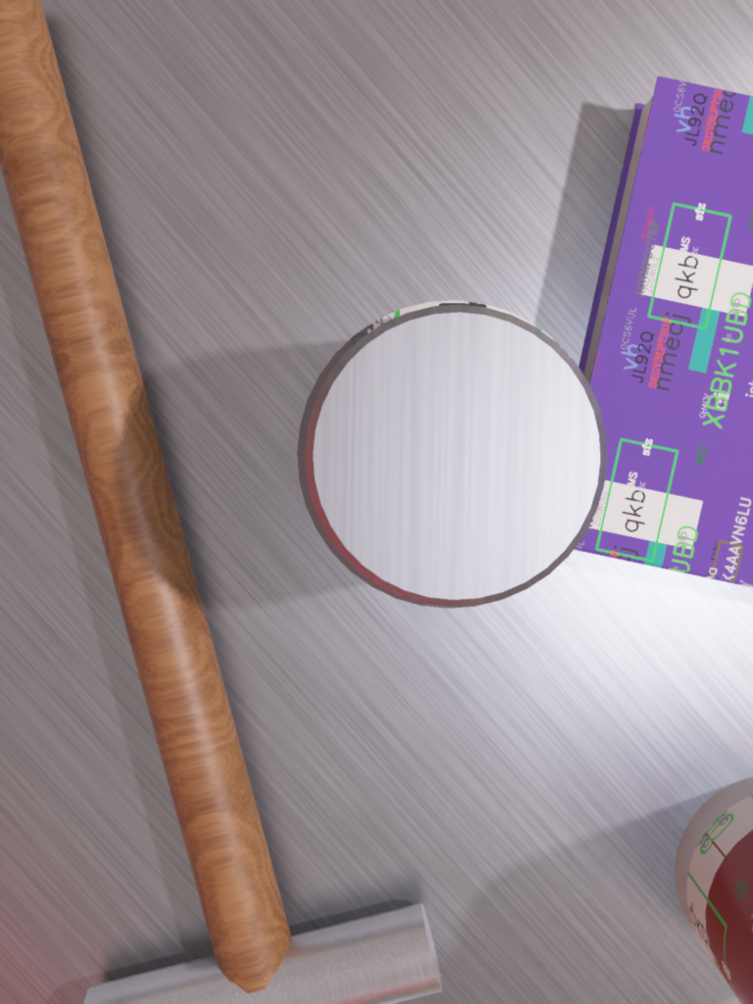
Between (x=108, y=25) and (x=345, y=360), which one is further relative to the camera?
(x=108, y=25)

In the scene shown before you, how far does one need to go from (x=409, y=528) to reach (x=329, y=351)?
0.399ft

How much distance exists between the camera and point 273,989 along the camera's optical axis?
357 millimetres

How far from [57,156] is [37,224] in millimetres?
21

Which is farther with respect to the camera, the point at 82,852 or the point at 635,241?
the point at 82,852

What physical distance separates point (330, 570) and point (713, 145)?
6.84 inches

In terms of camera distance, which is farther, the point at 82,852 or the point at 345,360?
the point at 82,852

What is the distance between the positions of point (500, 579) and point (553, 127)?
0.566ft

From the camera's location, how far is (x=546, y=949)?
38.2 centimetres

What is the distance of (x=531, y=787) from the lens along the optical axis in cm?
37.9

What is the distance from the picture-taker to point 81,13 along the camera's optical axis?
0.365 m

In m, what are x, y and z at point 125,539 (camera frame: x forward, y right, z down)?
(0.349, -0.076, 0.011)

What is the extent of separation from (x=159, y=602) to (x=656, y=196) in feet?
0.626

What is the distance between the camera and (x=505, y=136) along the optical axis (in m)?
0.367

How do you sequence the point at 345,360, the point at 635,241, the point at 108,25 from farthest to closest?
the point at 108,25 → the point at 635,241 → the point at 345,360

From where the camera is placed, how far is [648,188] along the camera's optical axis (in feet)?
1.115

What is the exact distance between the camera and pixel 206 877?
1.170 feet

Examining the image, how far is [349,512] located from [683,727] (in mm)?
171

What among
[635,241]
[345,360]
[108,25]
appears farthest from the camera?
[108,25]

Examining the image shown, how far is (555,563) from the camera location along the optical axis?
0.266 meters

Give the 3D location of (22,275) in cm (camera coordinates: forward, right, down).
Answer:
(37.0, -11.3, -7.3)

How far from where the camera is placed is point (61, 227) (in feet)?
1.129

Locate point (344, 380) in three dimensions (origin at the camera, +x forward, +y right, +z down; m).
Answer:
(0.263, -0.007, -0.027)
